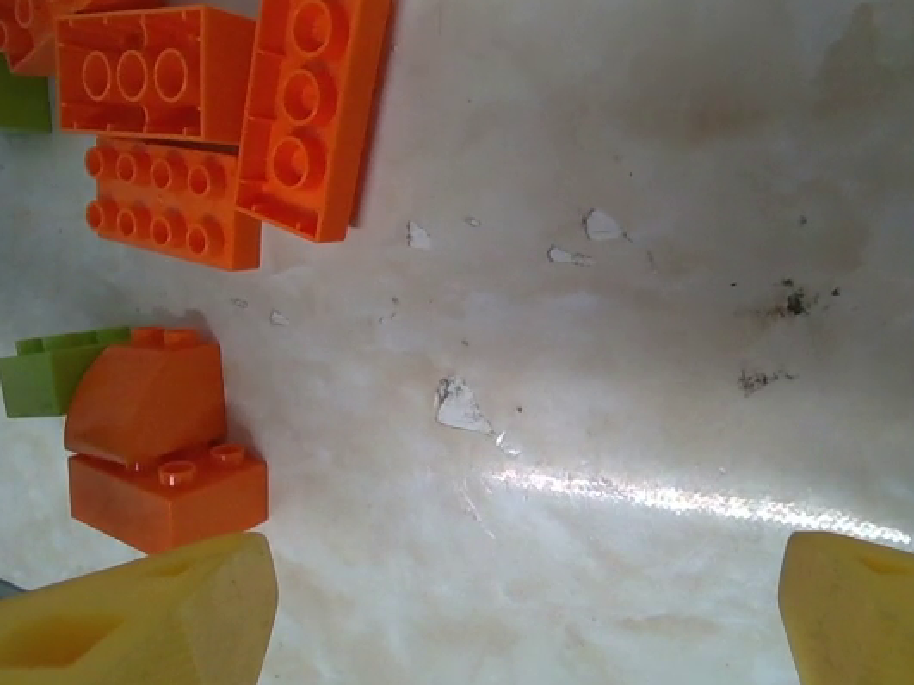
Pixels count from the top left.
To line up with the orange-red lego near (326, 9), the gripper should sidestep left.
To avoid the orange brick near (207, 493), the gripper should sidestep right.
Toward the orange brick near (207, 493), the orange-red lego near (326, 9) must move in the image in this vertical direction: down.
